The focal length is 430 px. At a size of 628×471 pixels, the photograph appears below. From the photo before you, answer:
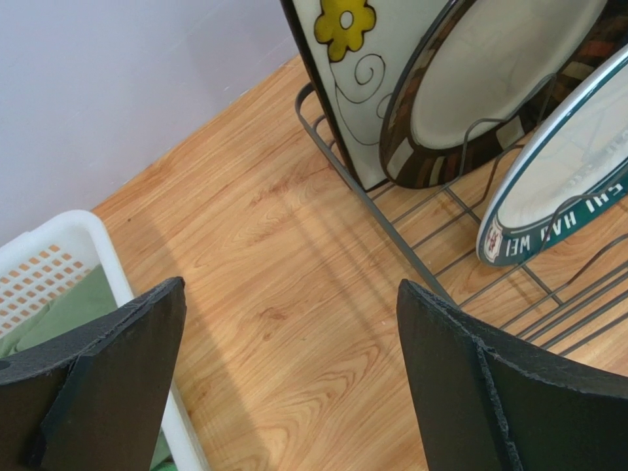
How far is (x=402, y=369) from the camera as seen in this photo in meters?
0.343

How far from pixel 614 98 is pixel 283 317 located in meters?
0.289

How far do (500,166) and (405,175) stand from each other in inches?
4.44

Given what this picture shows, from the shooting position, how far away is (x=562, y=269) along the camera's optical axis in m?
0.348

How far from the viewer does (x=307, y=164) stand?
1.443ft

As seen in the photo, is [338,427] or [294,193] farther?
[294,193]

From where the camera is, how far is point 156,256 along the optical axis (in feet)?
1.429

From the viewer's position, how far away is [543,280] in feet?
1.141

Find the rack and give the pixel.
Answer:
[379, 210]

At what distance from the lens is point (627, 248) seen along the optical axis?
1.130 ft

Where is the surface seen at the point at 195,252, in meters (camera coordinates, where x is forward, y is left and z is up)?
(0.428, 0.121, -0.017)

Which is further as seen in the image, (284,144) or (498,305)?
(284,144)

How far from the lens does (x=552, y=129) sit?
202 millimetres

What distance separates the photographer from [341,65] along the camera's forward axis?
0.282 meters

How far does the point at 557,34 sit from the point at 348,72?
0.156 metres

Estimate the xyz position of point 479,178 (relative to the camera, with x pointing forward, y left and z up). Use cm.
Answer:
(39.3, -14.9, 5.2)

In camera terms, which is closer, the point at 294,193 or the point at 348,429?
the point at 348,429

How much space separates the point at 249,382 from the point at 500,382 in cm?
31.8
